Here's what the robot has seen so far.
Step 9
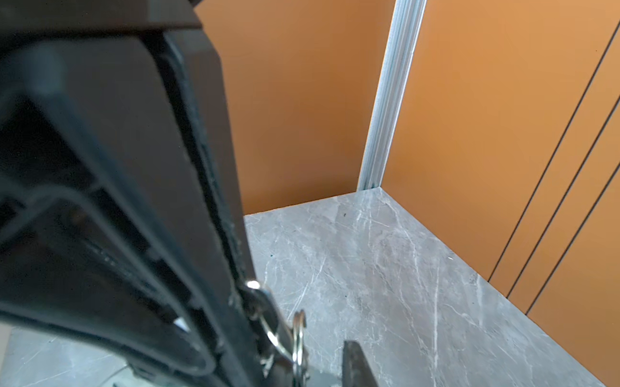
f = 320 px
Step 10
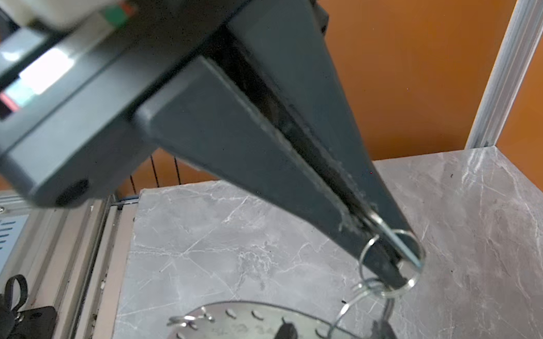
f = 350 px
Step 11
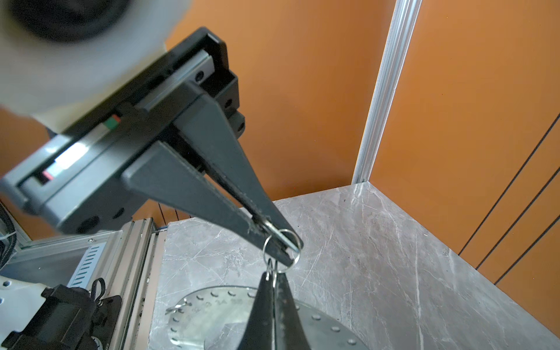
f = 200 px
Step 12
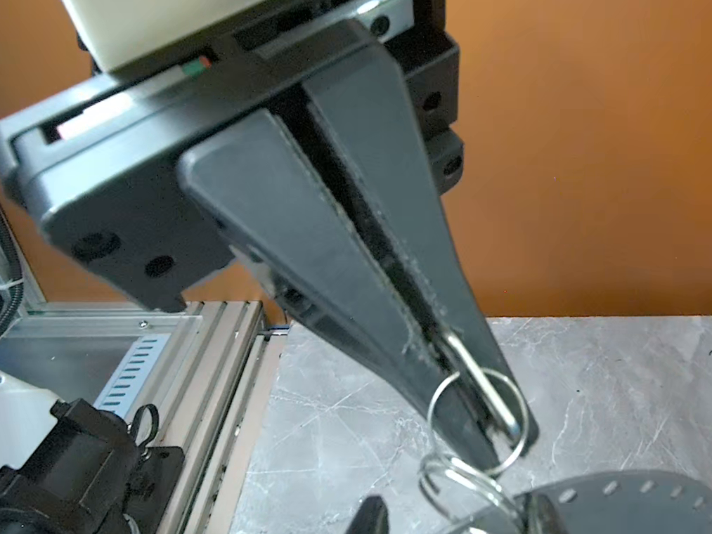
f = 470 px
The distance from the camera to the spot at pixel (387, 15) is 116 mm.
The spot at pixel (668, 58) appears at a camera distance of 444 mm.
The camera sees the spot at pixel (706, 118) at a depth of 472 mm.
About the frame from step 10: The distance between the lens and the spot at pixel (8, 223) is 567 mm.
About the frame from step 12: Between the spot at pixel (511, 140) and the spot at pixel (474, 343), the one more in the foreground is the spot at pixel (474, 343).
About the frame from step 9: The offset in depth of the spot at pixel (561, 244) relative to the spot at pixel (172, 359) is 398 mm.
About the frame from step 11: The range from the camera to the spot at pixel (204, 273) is 439 mm.
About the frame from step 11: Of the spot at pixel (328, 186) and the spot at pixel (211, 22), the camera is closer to the spot at pixel (211, 22).
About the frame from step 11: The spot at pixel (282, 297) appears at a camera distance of 75 mm.
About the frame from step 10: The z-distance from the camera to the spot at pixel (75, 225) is 565 mm.
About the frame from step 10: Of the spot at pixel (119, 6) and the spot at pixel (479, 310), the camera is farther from the spot at pixel (479, 310).
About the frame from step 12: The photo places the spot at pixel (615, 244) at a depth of 574 mm.
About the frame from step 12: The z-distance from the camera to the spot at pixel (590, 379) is 527 mm.
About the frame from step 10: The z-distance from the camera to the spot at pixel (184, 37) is 78 mm.
